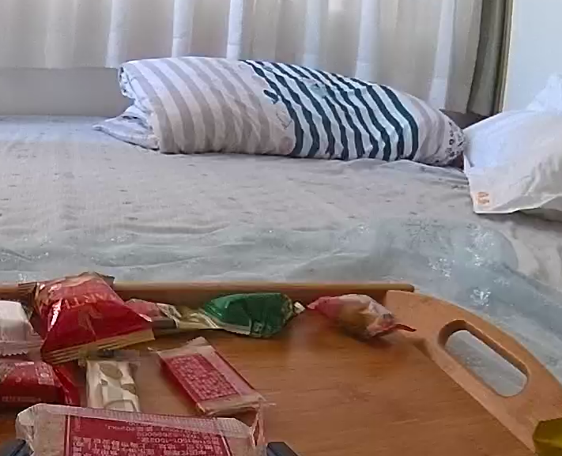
Prompt: I want to know how far the point at column 367, row 210 is from the point at column 367, row 136. (Unit: cm) Answer in JSON.
Response: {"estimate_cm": 57.8}

Prompt: So how far away from us is the point at column 185, row 128 in this picture, in cm? Answer in JSON.
Response: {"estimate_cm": 116.7}

Prompt: i need the depth for the point at column 126, row 432
(Unit: cm) Answer in JSON.
Response: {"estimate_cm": 14.1}

Prompt: How far from the camera would you say the point at column 408, row 39 is, in cm? Answer in JSON.
Response: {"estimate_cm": 188.5}

Prompt: At what distance from the camera does the point at column 183, row 269 appear, in cm? Answer in JSON.
Response: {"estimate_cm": 48.7}

